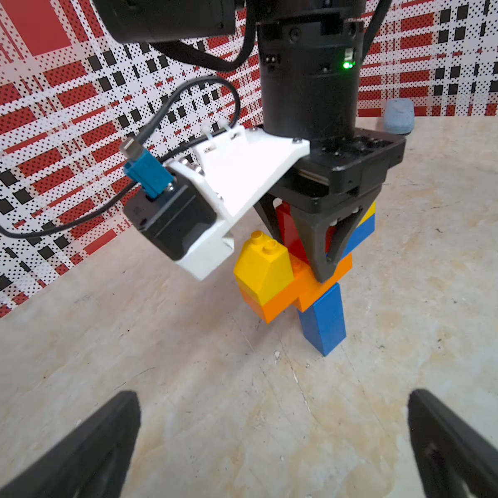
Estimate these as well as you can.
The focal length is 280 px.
which closer to fingertip, the blue brick at (322,322) or the yellow brick at (264,274) the yellow brick
